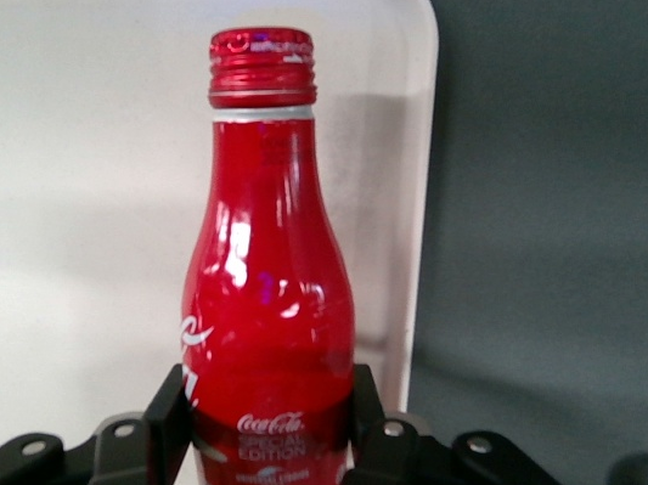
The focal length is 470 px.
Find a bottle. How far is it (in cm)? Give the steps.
Position in the image: (266, 305)
Endpoints: (187, 272), (344, 272)
Span in pixels = 344 - 187 = 157 px
Real span ≈ 4.3 cm
Depth = focal length × real span / span in pixels = 470 × 4.3 / 157 = 12.9 cm
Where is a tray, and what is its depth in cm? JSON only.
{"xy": [55, 122], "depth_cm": 21.9}
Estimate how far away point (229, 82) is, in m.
0.12
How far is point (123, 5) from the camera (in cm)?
20.8
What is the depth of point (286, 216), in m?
0.12
